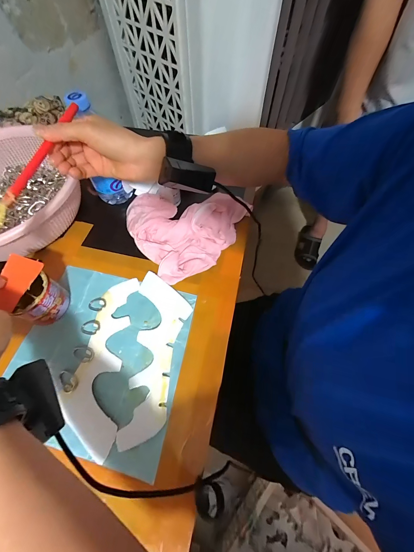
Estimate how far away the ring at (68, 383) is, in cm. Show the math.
Edge pixels: (67, 371), (67, 393)
Actual size: about 2.9 cm
Size in the image = 393 - 371 = 22 px
Focal length: about 240 px
Depth = focal length * actual size / size in the image = 240 * 2.9 / 22 = 31.6 cm
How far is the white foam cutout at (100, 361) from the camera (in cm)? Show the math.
Edge pixels: (123, 281), (95, 462)
Actual size: about 25.4 cm
Size in the image = sqrt((123 - 95)^2 + (462 - 281)^2) = 183 px
Depth = focal length * actual size / size in the image = 240 * 25.4 / 183 = 33.3 cm
